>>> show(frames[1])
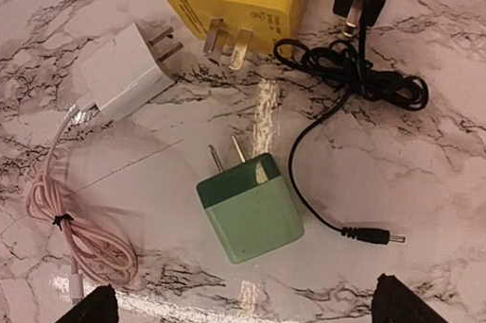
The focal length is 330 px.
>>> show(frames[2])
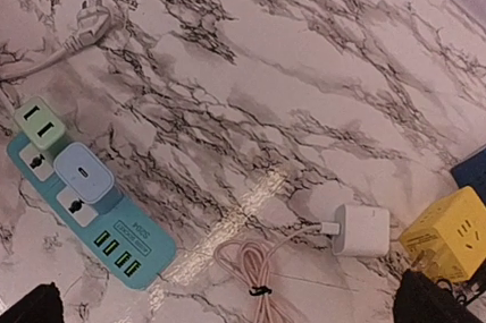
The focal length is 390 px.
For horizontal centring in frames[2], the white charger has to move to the left.
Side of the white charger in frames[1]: left.
